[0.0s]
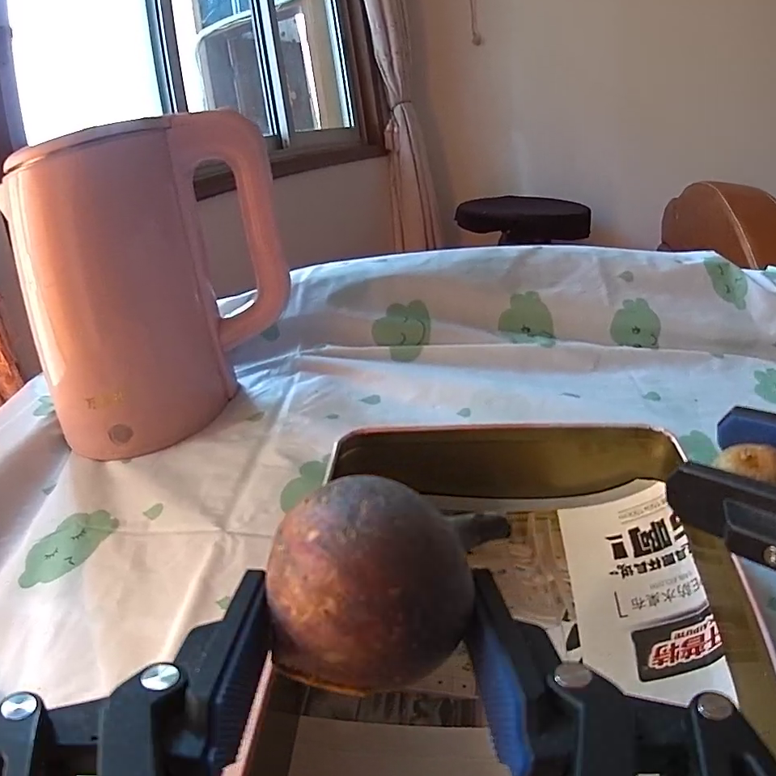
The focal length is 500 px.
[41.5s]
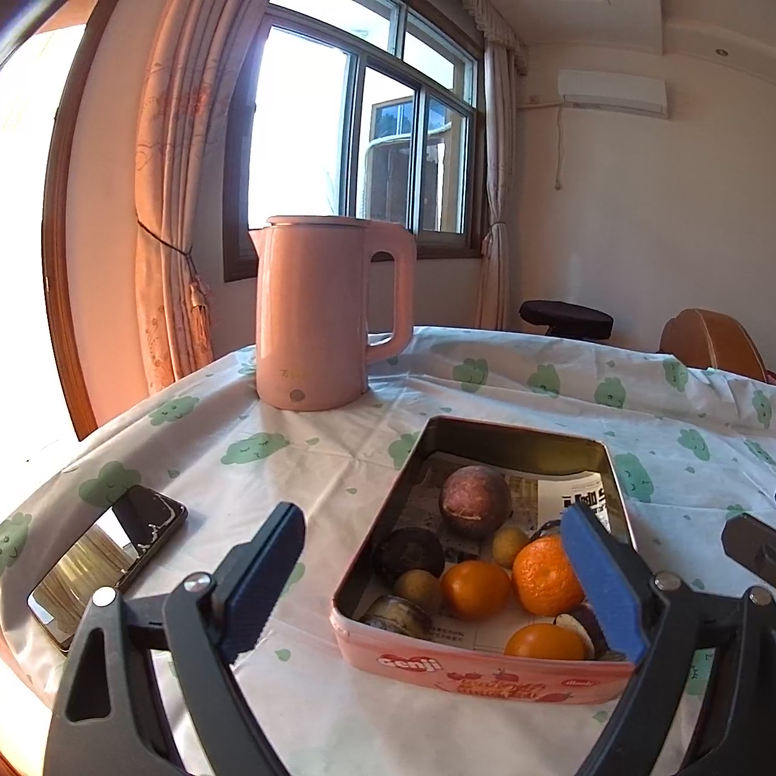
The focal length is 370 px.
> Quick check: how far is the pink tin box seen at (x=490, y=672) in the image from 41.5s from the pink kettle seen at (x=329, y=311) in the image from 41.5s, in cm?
About 35.3 cm, straight-line.
